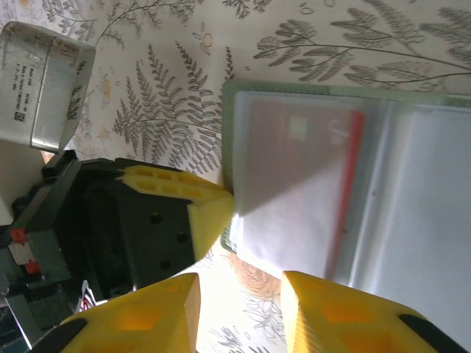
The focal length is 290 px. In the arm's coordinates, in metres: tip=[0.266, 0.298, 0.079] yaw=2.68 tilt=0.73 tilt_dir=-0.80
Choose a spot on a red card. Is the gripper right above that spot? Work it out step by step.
Red card: pixel (352, 177)
Where the gripper would land: (318, 231)
Error right in the image ≈ 0.014 m
Error up in the image ≈ 0.028 m
Image right, in the arm's axes = (cos(yaw), sin(yaw)) = (cos(2.68), sin(2.68)) = (-0.895, 0.445)
Image up, in the arm's axes = (-sin(yaw), cos(yaw)) = (-0.445, -0.895)
Move = error right · image right + error up · image up = 0.014 · (-0.895, 0.445) + 0.028 · (-0.445, -0.895) = (-0.025, -0.019) m
New position = tip + move = (0.266, 0.298) + (-0.025, -0.019) = (0.241, 0.279) m
Distance to move = √((-0.025)² + (-0.019)²) = 0.031 m
Lined up (within 0.02 m)? 0.031 ≥ 0.02, so no
